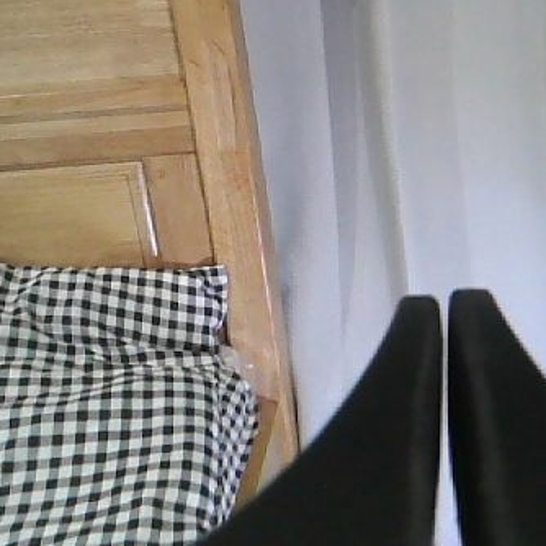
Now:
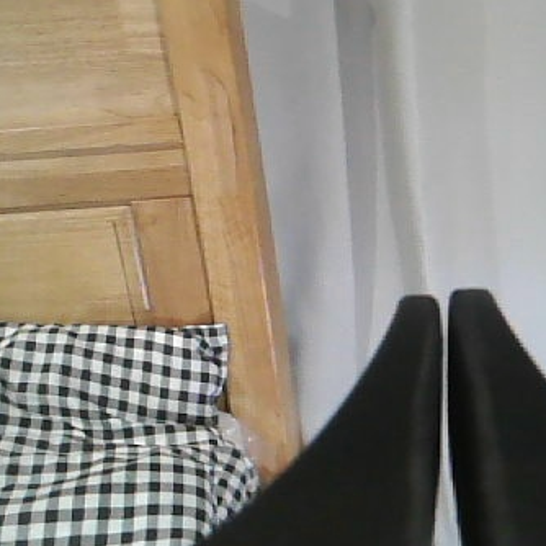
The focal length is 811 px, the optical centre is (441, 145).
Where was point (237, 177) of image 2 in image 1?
[236, 134]
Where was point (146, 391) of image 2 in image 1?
[156, 323]
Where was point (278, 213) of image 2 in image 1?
[270, 171]
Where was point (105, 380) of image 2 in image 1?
[120, 313]
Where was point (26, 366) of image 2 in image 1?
[52, 302]
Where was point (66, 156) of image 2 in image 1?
[85, 117]
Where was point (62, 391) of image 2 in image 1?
[84, 322]
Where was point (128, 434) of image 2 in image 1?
[142, 357]
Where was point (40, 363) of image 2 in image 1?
[63, 299]
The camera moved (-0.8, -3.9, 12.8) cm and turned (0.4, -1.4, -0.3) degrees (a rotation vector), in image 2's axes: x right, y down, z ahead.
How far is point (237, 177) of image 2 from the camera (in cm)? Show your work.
In image 1: (236, 134)
Lens distortion: small
Without the rotation = (236, 134) rotated by (-0.4, 1.4, 0.3) degrees = (257, 139)
Shift in y = 139 - 177 = -38 px
Pixels from centre = 139 - 145 = -6 px
Depth = (focal length * move down - pixels from centre * move ahead) / shift = (811 * (-3.9) - (-6) * 12.8) / (-38) = (-3162.9 - (-76.8)) / (-38) = -3086.1 / (-38) = 81.2 cm
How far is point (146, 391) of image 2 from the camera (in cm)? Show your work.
In image 1: (156, 323)
Lens distortion: small
Without the rotation = (156, 323) rotated by (-0.4, 1.4, 0.3) degrees = (177, 326)
Shift in y = 326 - 391 = -65 px
Pixels from centre = 326 - 145 = 181 px
Depth = (focal length * move down - pixels from centre * move ahead) / shift = (811 * (-3.9) - 181 * 12.8) / (-65) = (-3162.9 - 2316.8) / (-65) = -5479.7 / (-65) = 84.3 cm
